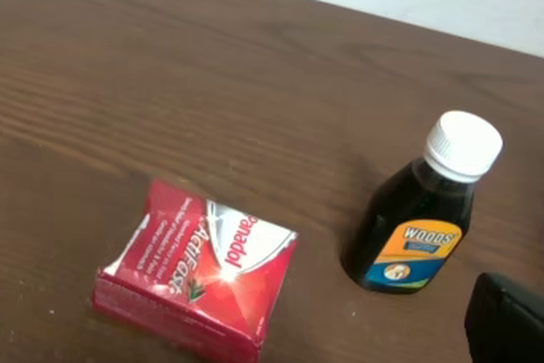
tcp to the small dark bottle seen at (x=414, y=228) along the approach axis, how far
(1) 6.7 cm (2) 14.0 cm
2

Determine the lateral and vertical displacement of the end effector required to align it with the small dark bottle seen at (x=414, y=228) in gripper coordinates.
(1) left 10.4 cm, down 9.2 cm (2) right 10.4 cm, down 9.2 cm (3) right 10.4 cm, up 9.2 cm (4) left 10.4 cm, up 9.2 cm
2

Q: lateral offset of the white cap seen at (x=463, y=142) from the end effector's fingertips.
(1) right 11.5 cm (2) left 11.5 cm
1

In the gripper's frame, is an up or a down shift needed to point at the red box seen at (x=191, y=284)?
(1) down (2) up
1

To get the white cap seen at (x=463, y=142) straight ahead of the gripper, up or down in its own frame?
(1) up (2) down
2

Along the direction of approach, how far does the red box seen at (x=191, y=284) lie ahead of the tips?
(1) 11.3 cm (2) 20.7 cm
1

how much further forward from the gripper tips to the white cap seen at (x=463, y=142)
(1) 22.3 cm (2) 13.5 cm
2

